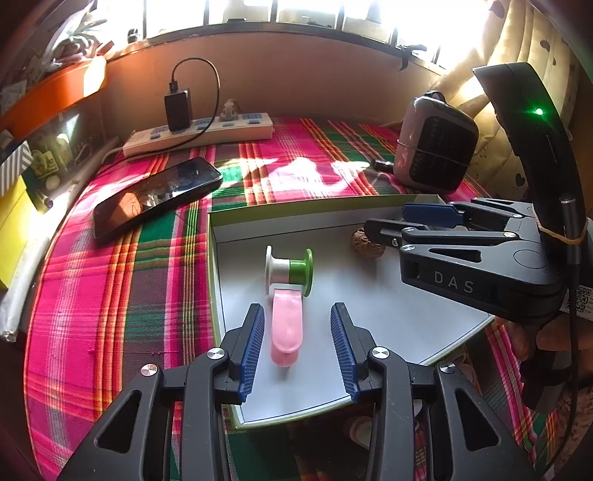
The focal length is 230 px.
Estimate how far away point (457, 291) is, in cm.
7.6
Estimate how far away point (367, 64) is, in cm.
36.2
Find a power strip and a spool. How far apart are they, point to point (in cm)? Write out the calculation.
Power strip: pixel (252, 125), depth ~ 31.0 cm
Spool: pixel (281, 271), depth ~ 14.7 cm
Offset across the image ~ 21.5 cm
Depth offset = 31.0 - 14.7 = 16.3 cm
Straight-line distance = sqrt(offset across the image**2 + depth offset**2) = sqrt(21.5**2 + 16.3**2) = 27.0 cm
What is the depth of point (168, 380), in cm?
6.4
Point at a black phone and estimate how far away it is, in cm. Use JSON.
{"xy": [192, 179], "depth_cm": 22.8}
